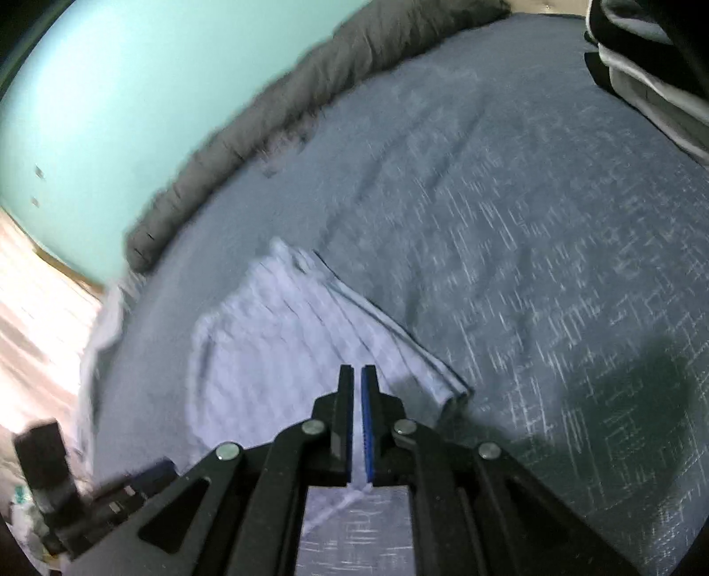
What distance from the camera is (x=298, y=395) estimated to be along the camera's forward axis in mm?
177

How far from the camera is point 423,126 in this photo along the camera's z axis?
0.899ft

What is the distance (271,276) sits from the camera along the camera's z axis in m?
0.272

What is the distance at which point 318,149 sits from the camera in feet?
1.502

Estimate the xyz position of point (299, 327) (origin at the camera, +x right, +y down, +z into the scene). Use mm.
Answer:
(-44, 20, 212)

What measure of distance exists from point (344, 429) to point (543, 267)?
0.428 feet

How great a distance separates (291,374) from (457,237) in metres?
0.152

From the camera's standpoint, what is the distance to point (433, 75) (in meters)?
0.374

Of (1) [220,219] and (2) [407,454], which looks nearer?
(2) [407,454]

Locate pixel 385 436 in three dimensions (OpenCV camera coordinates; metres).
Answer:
(0.009, 0.042, 0.077)

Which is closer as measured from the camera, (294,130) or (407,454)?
(407,454)

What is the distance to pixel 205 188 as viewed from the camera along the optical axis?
0.787 m

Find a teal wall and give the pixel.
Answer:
(111, 89)

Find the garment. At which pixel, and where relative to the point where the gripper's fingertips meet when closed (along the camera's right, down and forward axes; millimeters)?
(275, 354), offset (-67, 6, 83)

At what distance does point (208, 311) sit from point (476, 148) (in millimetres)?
386

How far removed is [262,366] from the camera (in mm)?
215

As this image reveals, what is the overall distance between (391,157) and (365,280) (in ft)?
0.557

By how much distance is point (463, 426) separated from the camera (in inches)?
4.44

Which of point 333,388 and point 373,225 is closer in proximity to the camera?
point 333,388
